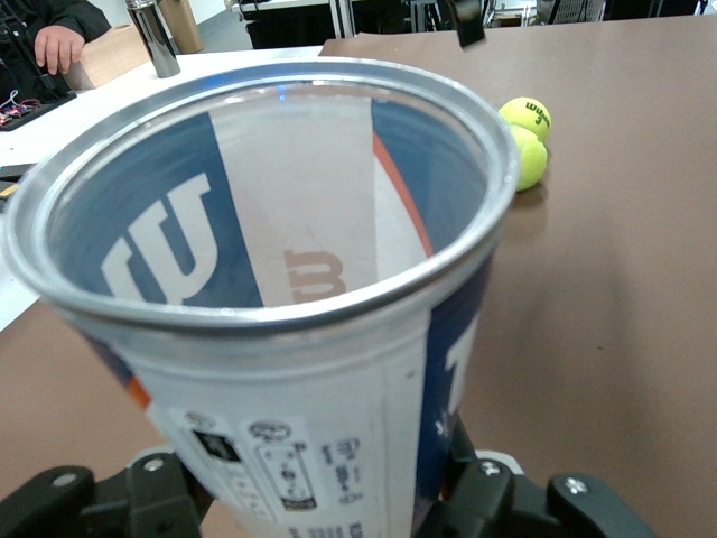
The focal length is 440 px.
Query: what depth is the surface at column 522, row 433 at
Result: 29.3 centimeters
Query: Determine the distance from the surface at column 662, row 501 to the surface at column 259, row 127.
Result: 29.7 centimeters
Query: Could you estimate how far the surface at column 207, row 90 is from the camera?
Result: 12.7 centimeters
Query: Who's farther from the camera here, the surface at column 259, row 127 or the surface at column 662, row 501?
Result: The surface at column 662, row 501
